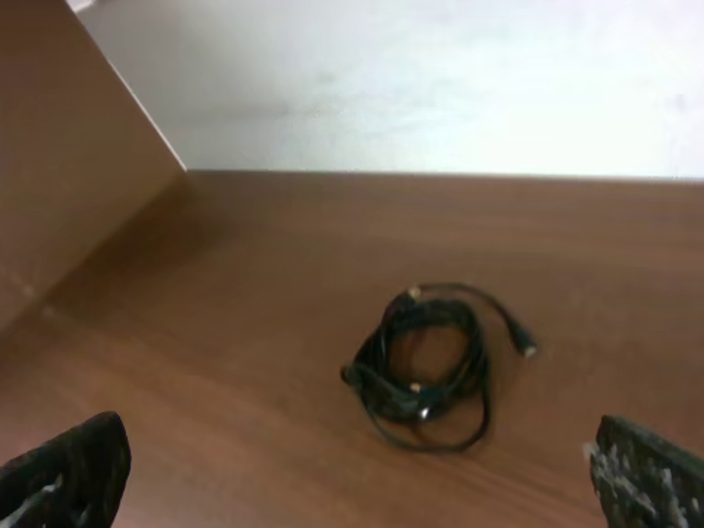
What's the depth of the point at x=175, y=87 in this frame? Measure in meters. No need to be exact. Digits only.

0.92

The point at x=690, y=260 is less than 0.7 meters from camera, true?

Yes.

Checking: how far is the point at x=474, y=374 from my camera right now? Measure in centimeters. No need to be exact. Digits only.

45

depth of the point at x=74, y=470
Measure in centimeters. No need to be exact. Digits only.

8

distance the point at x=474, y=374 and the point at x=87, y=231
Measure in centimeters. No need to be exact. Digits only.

85

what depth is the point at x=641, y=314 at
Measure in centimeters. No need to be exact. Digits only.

44

